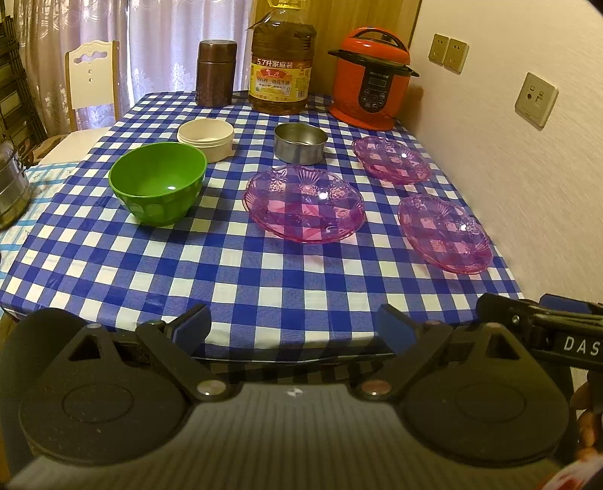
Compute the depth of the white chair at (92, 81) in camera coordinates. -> 108.8cm
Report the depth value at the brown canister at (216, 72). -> 66.0cm
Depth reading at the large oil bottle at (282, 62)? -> 60.6cm
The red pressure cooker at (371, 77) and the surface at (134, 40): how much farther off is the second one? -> 57.7cm
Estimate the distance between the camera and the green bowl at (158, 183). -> 41.9cm
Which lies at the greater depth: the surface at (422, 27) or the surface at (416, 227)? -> the surface at (422, 27)
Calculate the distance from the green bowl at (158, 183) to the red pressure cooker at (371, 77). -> 56.0cm
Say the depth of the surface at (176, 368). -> 6.6cm
